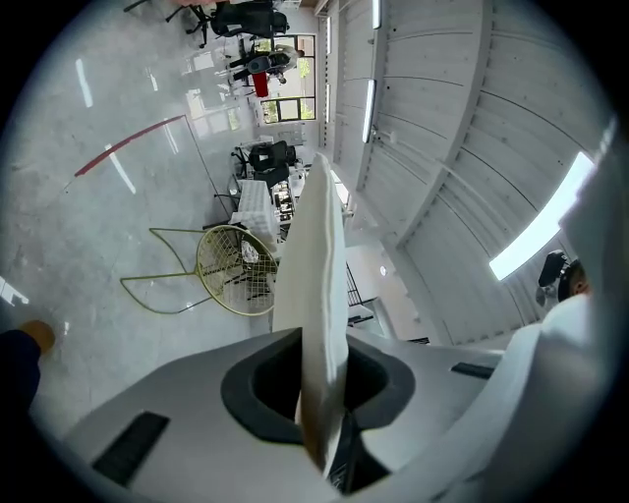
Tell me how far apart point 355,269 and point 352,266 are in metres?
0.238

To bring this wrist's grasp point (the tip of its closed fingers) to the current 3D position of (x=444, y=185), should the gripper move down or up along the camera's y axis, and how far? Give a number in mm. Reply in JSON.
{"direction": "up", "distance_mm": 840}

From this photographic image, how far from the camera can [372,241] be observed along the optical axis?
257.7cm

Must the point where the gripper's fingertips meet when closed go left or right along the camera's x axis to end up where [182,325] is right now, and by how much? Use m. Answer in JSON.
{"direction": "left", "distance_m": 0.827}

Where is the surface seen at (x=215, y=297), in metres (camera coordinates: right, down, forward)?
(-0.359, 0.175, 0.477)

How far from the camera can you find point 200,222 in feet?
3.593

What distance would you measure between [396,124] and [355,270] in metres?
7.021

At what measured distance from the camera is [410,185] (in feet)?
6.309

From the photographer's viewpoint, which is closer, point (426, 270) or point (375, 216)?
point (426, 270)

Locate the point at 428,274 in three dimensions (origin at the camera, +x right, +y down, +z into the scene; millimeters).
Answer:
(1736, 370, 1866)

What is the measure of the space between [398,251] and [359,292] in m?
5.499

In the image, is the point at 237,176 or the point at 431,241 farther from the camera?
the point at 237,176

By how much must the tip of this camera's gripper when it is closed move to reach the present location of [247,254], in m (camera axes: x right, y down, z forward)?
(-0.584, -0.009, 1.127)

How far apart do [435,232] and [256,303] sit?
2.703 meters

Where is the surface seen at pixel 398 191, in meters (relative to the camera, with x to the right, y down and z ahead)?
(1.459, -1.005, 2.218)

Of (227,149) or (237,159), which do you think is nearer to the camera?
(227,149)

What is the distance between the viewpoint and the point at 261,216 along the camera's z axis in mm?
1166

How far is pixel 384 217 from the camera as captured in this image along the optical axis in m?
2.777

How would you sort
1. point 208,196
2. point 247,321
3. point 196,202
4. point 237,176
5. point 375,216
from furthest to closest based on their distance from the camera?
point 375,216
point 237,176
point 247,321
point 208,196
point 196,202

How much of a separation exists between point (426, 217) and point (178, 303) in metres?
2.786

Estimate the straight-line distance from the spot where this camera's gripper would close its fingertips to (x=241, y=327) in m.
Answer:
1.830

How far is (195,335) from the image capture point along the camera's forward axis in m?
0.774

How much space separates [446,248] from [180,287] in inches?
106.33

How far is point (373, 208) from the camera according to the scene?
116.03 inches

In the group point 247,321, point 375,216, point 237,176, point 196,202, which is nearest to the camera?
point 196,202

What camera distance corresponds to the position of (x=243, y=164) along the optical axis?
7.481 feet

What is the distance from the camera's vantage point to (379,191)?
274.4cm
